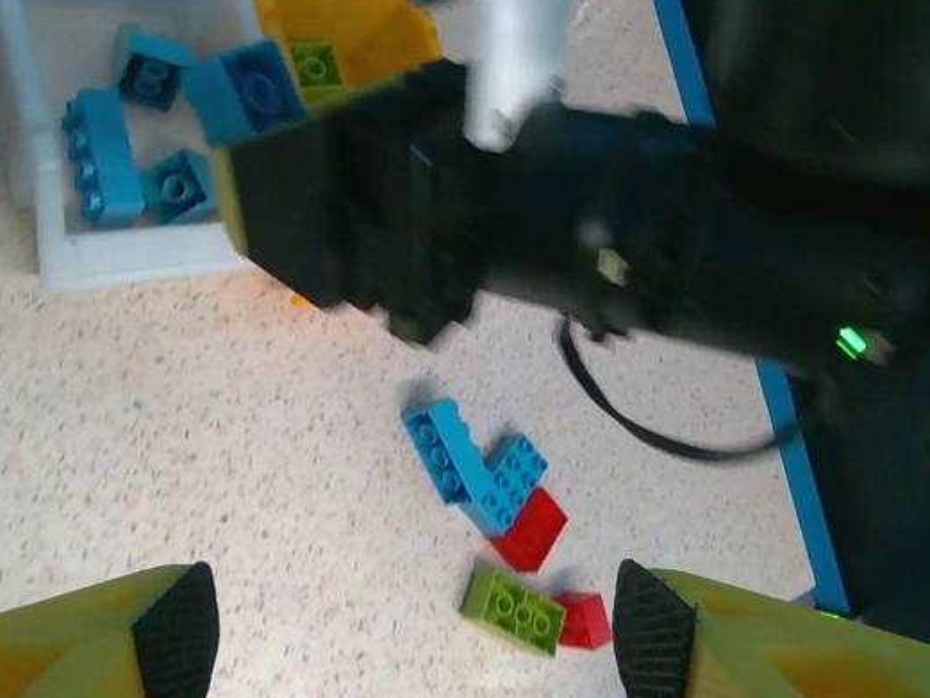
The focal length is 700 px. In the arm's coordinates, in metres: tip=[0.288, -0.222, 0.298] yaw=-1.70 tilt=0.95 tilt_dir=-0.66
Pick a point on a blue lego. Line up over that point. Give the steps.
Blue lego: at (107, 182)
Spot straight below the gripper: (67, 574)
Error right in the image ≈ -0.013 m (measured parallel to the ground, though from here the point appears right of the landing spot)
Error up in the image ≈ 0.182 m
Image right, in the arm's axes = (cos(yaw), sin(yaw)) = (cos(-1.70), sin(-1.70)) = (-0.129, -0.992)
Image up, in the arm's axes = (-sin(yaw), cos(yaw)) = (0.992, -0.129)
Move = error right × image right + error up × image up = -0.013 × (-0.129, -0.992) + 0.182 × (0.992, -0.129) = (0.182, -0.011) m
New position = tip + move = (0.288, -0.222) + (0.182, -0.011) = (0.470, -0.233) m
Length of the move = √(0.182² + (-0.011)²) = 0.182 m
Lined up before moving (within 0.02 m)? 0.182 ≥ 0.02, so no
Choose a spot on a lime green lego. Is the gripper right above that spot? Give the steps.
Lime green lego: at (511, 611)
Spot straight below the gripper: (67, 574)
Error right in the image ≈ 0.249 m
Error up in the image ≈ -0.021 m
Image right, in the arm's axes = (cos(yaw), sin(yaw)) = (cos(-1.70), sin(-1.70)) = (-0.129, -0.992)
Image up, in the arm's axes = (-sin(yaw), cos(yaw)) = (0.992, -0.129)
Move = error right × image right + error up × image up = 0.249 × (-0.129, -0.992) + (-0.021) × (0.992, -0.129) = (-0.053, -0.244) m
New position = tip + move = (0.288, -0.222) + (-0.053, -0.244) = (0.235, -0.466) m
Length of the move = √((-0.053)² + (-0.244)²) = 0.250 m
Lined up (within 0.02 m)? 0.250 ≥ 0.02, so no
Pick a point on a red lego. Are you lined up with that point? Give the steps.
Red lego: at (527, 543)
Spot straight below the gripper: (67, 574)
Error right in the image ≈ 0.264 m
Error up in the image ≈ 0.019 m
Image right, in the arm's axes = (cos(yaw), sin(yaw)) = (cos(-1.70), sin(-1.70)) = (-0.129, -0.992)
Image up, in the arm's axes = (-sin(yaw), cos(yaw)) = (0.992, -0.129)
Move = error right × image right + error up × image up = 0.264 × (-0.129, -0.992) + 0.019 × (0.992, -0.129) = (-0.015, -0.264) m
New position = tip + move = (0.288, -0.222) + (-0.015, -0.264) = (0.273, -0.486) m
Length of the move = √((-0.015)² + (-0.264)²) = 0.264 m
Lined up (within 0.02 m)? 0.264 ≥ 0.02, so no
